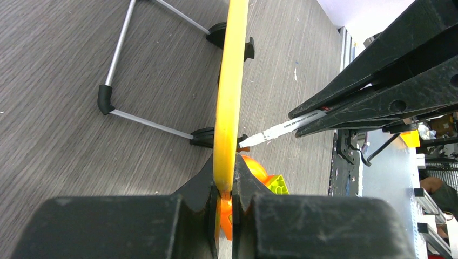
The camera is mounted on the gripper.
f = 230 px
**distance gripper fingertips→the lime-green studded brick at (275, 184)? Use centimetres.**
It measures 16.9 cm.

